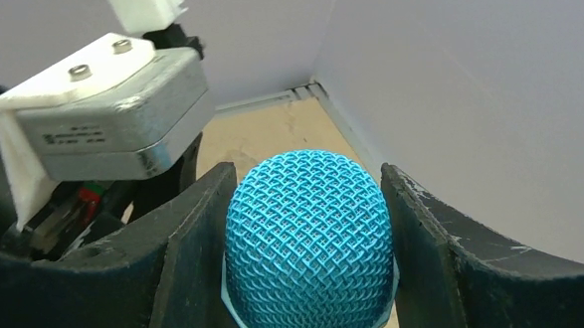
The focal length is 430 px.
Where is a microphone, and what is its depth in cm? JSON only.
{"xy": [310, 276], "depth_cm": 9.9}
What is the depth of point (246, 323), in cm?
10.6
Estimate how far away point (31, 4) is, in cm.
51.2
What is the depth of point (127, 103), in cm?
11.3
